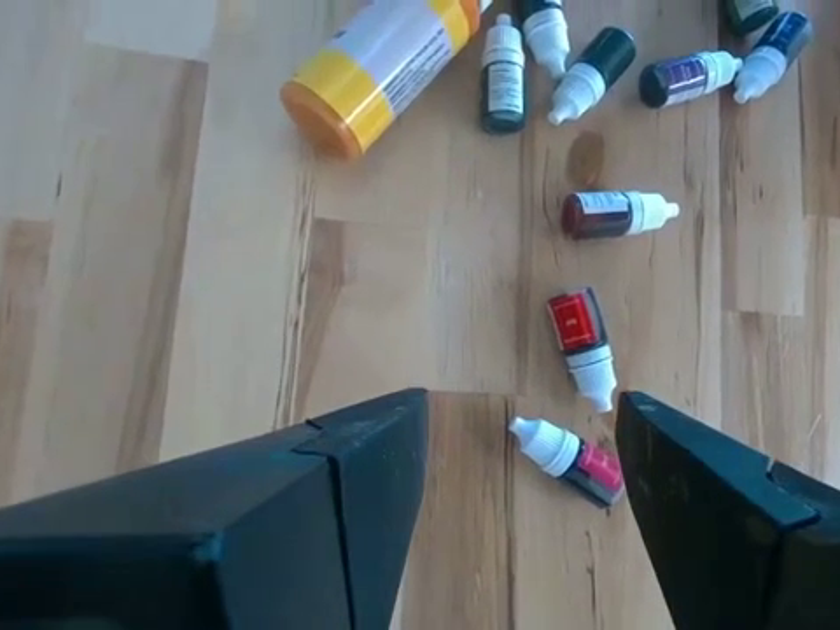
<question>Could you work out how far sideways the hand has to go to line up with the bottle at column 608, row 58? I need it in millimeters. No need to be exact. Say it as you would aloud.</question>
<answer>Forty-five millimetres right</answer>
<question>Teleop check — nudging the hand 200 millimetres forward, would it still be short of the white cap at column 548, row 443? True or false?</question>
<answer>False</answer>
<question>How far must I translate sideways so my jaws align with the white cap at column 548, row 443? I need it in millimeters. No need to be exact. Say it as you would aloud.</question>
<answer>Seventeen millimetres right</answer>
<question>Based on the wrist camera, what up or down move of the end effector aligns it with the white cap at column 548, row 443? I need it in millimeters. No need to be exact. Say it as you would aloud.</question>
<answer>Sixty-three millimetres down</answer>
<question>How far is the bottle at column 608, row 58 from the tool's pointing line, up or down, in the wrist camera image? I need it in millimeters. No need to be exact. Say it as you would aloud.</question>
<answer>Seventy-four millimetres up</answer>
